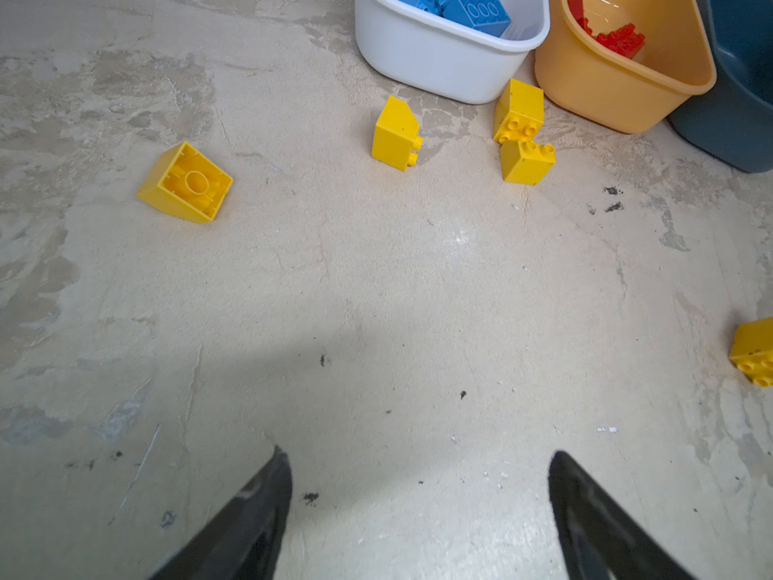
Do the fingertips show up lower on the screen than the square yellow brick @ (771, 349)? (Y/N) Y
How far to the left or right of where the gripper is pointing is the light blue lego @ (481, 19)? right 6.0 cm
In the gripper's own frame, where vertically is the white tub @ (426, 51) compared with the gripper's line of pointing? up 12.3 cm
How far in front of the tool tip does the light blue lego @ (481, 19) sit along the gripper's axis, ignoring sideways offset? 29.7 cm
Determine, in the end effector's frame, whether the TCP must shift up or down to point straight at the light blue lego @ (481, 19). up
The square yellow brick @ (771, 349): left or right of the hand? right
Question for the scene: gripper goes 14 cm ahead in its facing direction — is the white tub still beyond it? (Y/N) Y
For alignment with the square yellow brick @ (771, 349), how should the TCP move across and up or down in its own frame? right 26.6 cm, then down 6.5 cm
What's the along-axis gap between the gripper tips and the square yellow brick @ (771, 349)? 13.1 cm
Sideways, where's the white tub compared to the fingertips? right 0.9 cm
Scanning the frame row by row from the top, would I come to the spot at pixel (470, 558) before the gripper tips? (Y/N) N
